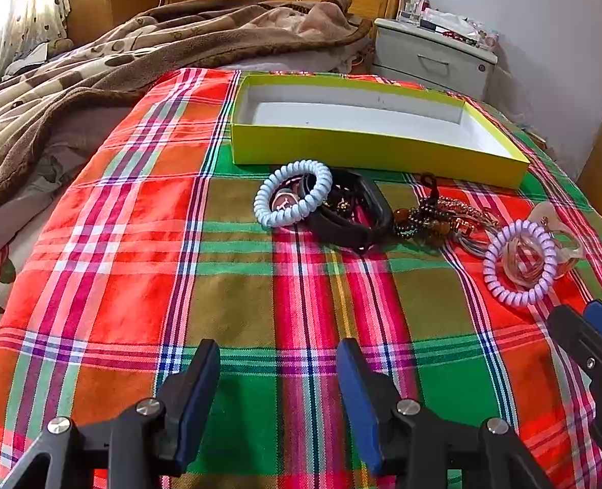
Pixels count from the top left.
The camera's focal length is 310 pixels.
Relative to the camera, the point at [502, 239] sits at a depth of 175 millimetres.
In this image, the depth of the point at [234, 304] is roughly 150 millimetres.
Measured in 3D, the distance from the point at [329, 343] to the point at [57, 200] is 444 millimetres.
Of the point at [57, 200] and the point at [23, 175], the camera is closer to the point at [23, 175].
